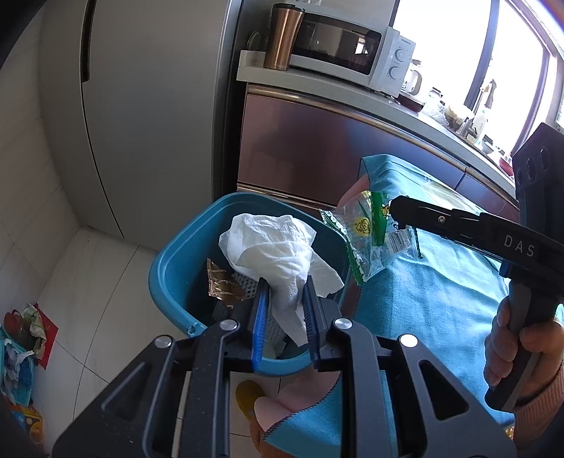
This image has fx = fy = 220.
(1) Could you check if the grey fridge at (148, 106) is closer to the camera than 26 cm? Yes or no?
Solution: No
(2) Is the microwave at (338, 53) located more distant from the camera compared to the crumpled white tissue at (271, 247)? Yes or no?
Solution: Yes
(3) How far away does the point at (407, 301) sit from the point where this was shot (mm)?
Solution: About 158 mm
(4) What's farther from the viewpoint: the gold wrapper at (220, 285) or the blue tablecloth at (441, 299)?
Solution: The gold wrapper
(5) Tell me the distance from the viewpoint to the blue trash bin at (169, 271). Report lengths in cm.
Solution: About 21.0 cm
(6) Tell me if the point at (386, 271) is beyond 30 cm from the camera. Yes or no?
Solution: No
